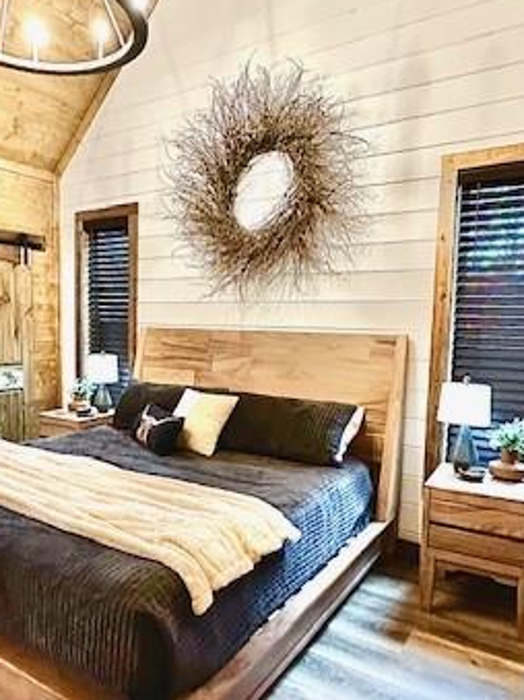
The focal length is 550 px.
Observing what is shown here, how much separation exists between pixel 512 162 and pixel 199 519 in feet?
7.86

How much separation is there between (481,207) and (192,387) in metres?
2.10

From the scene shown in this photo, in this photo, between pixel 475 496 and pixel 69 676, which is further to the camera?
pixel 475 496

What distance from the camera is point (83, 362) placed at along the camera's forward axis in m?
4.86

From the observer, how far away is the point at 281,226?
363cm

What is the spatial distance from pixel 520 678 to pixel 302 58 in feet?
11.5

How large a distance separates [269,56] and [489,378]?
245 cm

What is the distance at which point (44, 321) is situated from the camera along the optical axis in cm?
487

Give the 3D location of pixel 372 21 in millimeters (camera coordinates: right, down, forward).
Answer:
(613, -1883, 3365)

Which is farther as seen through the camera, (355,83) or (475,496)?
(355,83)

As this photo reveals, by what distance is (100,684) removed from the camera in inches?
61.5

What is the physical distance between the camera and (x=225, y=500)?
2.20m

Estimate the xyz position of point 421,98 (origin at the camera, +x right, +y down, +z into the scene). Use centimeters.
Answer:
(86, -139, 325)

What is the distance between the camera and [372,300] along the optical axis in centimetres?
344

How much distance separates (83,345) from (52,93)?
2061mm

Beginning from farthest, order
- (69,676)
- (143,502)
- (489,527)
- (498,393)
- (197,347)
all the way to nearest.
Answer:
(197,347)
(498,393)
(489,527)
(143,502)
(69,676)

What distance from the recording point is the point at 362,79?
3.41 metres

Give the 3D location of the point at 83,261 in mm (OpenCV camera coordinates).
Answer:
(-1607, -777, 4808)

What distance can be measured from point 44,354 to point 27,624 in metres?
3.53

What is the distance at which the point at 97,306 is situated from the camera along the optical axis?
481cm

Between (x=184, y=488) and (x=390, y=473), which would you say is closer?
(x=184, y=488)

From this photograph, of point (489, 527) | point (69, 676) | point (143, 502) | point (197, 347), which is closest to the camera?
point (69, 676)

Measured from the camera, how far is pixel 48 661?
5.53 ft
